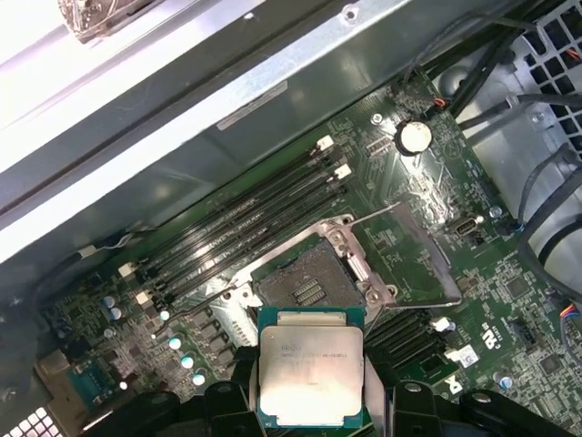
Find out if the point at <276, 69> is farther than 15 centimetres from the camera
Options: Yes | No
No
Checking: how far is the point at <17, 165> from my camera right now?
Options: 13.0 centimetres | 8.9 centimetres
8.9 centimetres
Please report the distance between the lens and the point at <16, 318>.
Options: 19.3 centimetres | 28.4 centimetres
19.3 centimetres
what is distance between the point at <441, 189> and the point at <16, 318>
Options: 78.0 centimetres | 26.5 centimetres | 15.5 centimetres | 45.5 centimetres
26.5 centimetres
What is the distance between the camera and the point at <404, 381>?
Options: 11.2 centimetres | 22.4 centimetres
11.2 centimetres
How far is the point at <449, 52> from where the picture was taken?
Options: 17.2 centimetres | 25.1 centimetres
25.1 centimetres
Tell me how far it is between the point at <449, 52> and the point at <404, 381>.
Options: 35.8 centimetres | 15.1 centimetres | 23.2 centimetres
23.2 centimetres
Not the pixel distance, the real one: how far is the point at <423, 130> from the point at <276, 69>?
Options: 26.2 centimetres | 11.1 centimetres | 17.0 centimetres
17.0 centimetres
